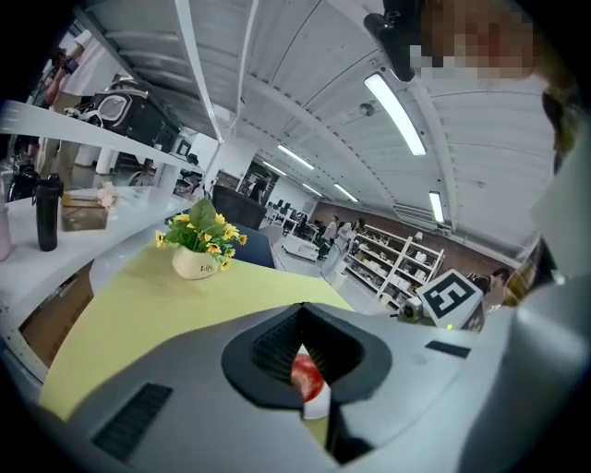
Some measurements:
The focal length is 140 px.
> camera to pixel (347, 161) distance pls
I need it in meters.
Pixel (347, 161) sits about 3.166 m away.
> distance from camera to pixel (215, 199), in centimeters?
103.1 cm from the camera.
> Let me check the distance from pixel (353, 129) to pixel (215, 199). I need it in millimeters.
Around 2570 mm, point to point.
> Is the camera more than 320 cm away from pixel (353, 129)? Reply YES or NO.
NO
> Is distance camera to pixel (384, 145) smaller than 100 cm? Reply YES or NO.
NO
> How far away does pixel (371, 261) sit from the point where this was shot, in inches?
About 162.5 in.
